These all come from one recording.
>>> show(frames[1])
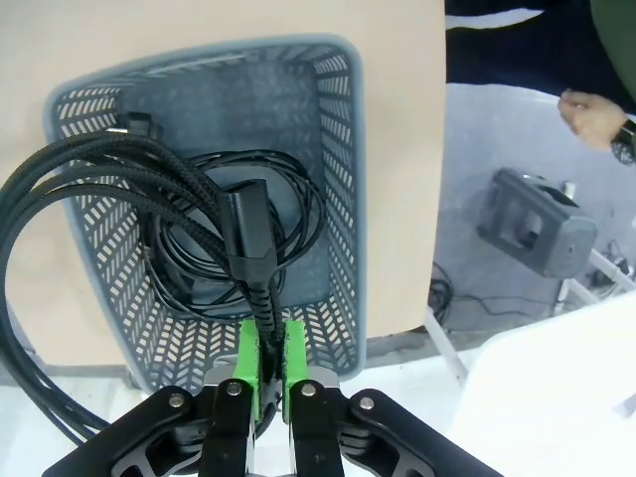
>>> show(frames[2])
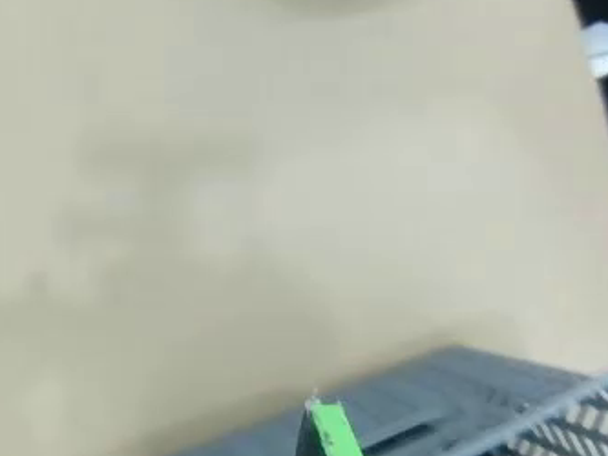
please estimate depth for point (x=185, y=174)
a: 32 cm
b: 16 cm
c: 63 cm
a: 32 cm
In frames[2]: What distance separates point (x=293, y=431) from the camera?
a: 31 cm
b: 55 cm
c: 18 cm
a: 31 cm
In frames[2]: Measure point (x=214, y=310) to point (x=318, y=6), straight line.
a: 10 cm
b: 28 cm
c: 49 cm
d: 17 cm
d: 17 cm
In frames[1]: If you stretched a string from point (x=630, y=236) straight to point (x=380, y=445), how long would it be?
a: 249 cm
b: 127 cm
a: 249 cm
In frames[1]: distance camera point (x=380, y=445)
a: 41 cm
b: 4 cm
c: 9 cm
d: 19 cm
c: 9 cm
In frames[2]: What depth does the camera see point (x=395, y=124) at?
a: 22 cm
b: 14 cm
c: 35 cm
c: 35 cm
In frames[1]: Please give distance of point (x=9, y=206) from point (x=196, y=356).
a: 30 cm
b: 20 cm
a: 30 cm
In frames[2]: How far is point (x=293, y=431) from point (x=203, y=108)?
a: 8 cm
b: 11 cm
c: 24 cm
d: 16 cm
d: 16 cm
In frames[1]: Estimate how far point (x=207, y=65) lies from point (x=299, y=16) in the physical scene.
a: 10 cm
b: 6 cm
a: 10 cm
